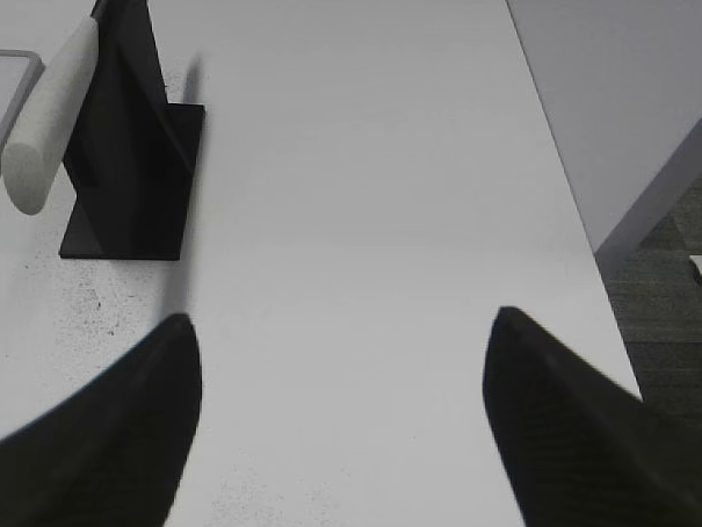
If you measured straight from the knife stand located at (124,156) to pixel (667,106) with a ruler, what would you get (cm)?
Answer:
34.3 centimeters
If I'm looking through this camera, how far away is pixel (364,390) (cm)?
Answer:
36.1 centimeters
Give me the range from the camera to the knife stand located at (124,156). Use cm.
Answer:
36.5 centimeters
